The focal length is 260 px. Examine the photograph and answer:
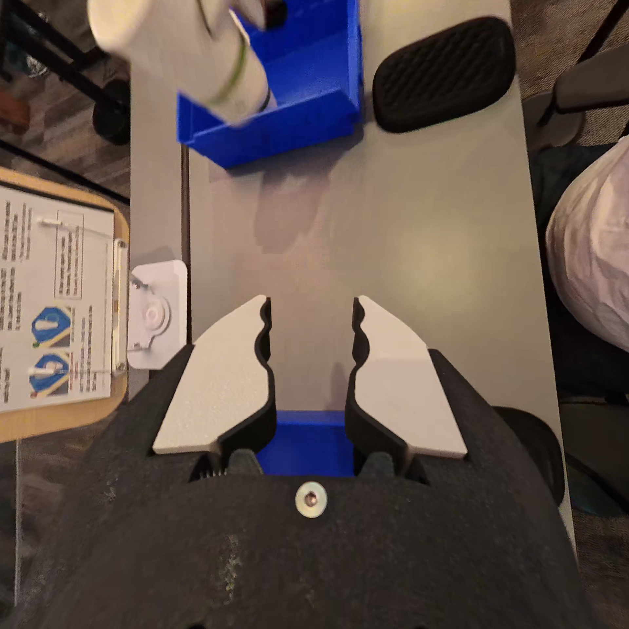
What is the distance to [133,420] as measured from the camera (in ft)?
0.219

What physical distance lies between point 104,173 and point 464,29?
7.275 feet

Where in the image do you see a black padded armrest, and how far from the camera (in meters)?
(442, 75), 0.378 meters

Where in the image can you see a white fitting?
[156,313]

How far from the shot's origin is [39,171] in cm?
204.7

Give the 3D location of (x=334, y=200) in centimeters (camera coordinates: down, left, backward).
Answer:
(-19.1, -3.4, -44.3)

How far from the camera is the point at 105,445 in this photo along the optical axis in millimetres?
61

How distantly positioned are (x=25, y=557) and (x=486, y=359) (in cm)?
325.3

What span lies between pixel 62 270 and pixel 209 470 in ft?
1.496

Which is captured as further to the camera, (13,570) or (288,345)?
(13,570)

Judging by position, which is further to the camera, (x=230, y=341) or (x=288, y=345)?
(x=288, y=345)

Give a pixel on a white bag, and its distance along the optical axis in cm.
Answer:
(595,255), 32.7 cm

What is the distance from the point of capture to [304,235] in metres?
0.458

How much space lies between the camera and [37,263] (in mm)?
350

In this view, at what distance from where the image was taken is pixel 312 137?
43.8 cm

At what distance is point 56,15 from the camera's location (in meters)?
2.097

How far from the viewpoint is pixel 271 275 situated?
47.6 cm

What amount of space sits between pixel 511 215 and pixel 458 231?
0.065 metres

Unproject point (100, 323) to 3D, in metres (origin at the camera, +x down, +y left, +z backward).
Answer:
(0.014, 0.315, -0.389)

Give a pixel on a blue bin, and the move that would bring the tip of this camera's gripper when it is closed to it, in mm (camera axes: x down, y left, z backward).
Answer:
(306, 136), offset (-285, 12, -290)

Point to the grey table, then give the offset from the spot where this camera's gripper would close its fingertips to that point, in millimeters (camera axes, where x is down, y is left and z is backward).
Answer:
[408,255], offset (-81, -142, -252)

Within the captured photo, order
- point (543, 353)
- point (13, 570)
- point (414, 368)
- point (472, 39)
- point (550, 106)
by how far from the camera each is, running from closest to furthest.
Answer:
1. point (414, 368)
2. point (543, 353)
3. point (472, 39)
4. point (550, 106)
5. point (13, 570)
